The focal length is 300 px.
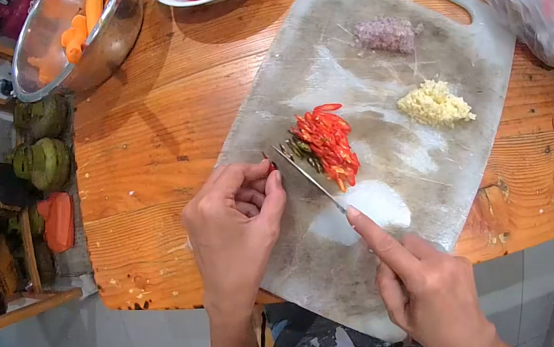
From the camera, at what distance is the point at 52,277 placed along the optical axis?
1157 mm

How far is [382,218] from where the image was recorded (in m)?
0.254

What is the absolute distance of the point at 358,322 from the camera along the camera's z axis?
0.252m

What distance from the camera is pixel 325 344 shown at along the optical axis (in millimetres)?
322

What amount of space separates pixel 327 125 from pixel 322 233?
9.7cm

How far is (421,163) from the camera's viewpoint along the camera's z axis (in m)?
0.253

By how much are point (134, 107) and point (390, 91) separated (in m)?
0.284

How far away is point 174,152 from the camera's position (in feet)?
1.015

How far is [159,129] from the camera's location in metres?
0.314

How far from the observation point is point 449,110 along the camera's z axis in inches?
9.21

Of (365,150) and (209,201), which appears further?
(365,150)

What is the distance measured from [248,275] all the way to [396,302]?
4.62 inches

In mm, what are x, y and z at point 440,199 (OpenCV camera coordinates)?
(153, 22, 247)

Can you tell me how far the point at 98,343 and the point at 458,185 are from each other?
1603 mm

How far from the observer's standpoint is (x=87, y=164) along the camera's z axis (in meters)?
0.334

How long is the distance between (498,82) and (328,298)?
284 mm

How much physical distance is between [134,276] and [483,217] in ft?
1.302

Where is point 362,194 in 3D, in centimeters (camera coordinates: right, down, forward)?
(7.7, 1.8, 26.1)

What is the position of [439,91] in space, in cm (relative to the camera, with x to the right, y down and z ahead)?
(14.7, -7.8, 23.4)
